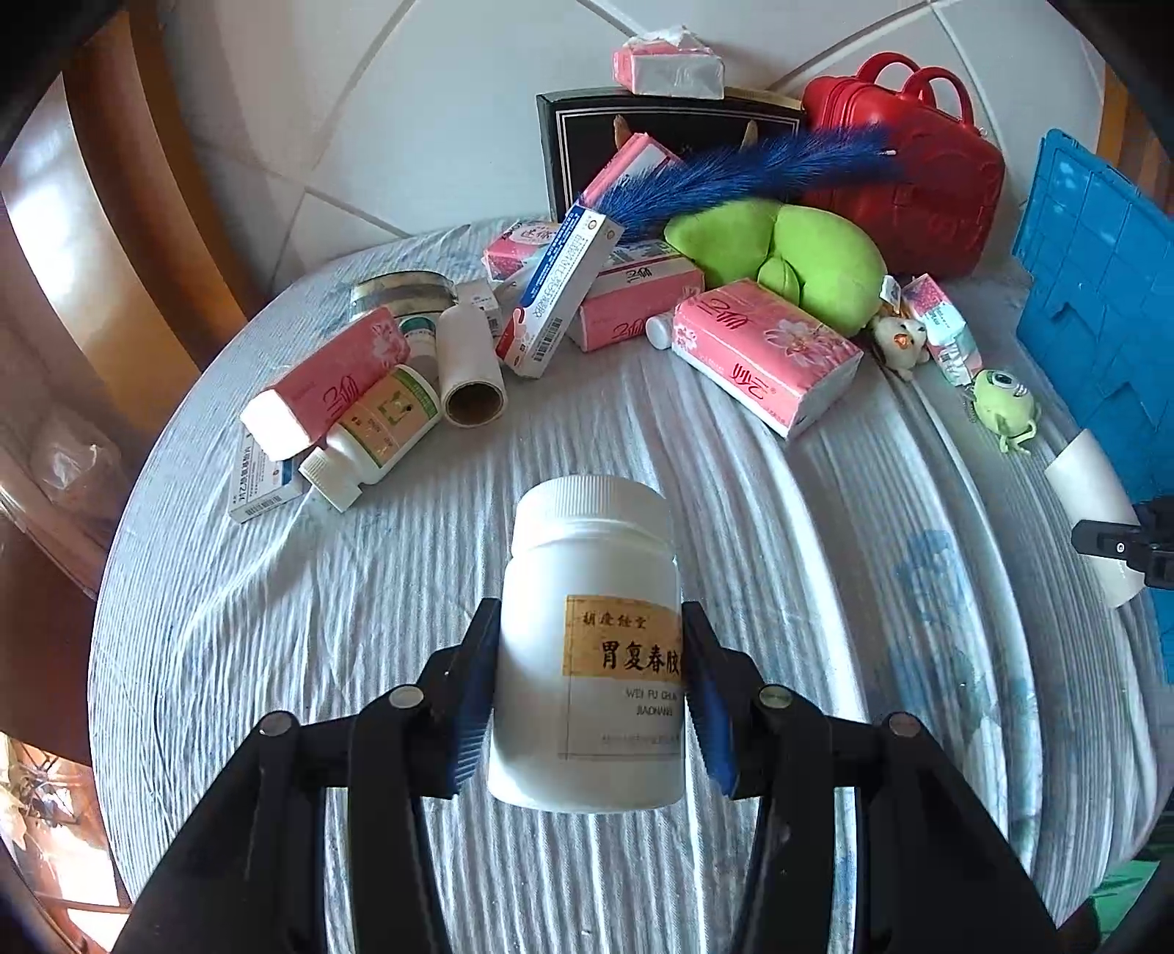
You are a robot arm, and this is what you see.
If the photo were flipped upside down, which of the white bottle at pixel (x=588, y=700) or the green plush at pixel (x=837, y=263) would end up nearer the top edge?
the white bottle
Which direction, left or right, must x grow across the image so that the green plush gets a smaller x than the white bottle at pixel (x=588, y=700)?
left
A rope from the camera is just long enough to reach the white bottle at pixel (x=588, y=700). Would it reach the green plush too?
no
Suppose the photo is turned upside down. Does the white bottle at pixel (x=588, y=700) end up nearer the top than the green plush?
yes
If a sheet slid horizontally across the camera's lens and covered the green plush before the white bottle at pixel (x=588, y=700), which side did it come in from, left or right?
right
